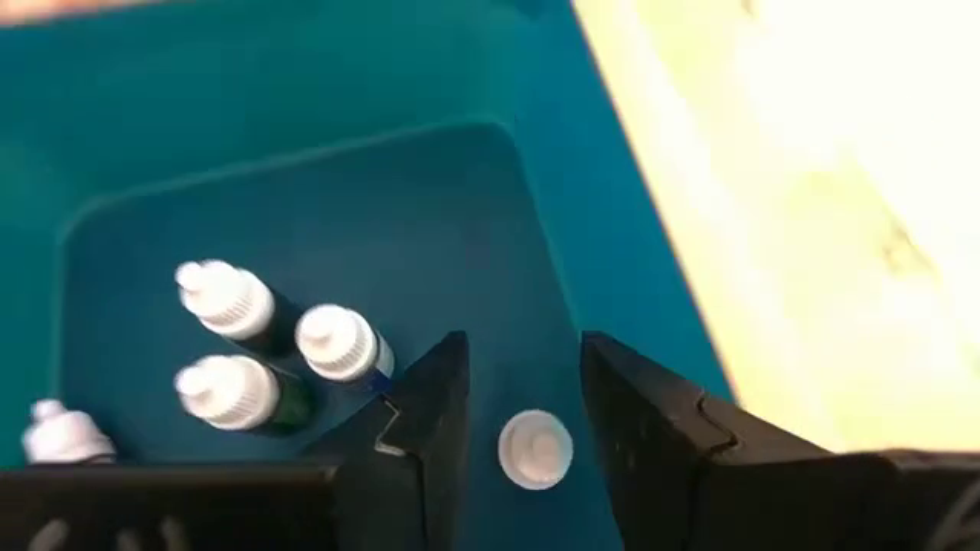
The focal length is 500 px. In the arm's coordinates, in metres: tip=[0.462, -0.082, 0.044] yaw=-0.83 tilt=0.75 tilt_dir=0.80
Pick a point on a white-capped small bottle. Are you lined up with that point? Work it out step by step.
White-capped small bottle: at (345, 351)
Spot straight below the gripper: (529, 394)
Offset right in the picture ≈ -0.044 m
Offset up in the picture ≈ 0.004 m
Picture right, in the arm's axes = (cos(yaw), sin(yaw)) = (cos(-0.83), sin(-0.83)) = (0.675, -0.738)
Picture up, in the arm's axes = (-sin(yaw), cos(yaw)) = (0.738, 0.675)
Move = offset right · picture right + offset up · picture up = -0.044 · (0.675, -0.738) + 0.004 · (0.738, 0.675) = (-0.027, 0.035) m
New position = tip + move = (0.462, -0.082) + (-0.027, 0.035) = (0.435, -0.047) m
Distance to move = √((-0.027)² + 0.035²) = 0.044 m
Lined up (within 0.02 m)? 0.044 ≥ 0.02, so no
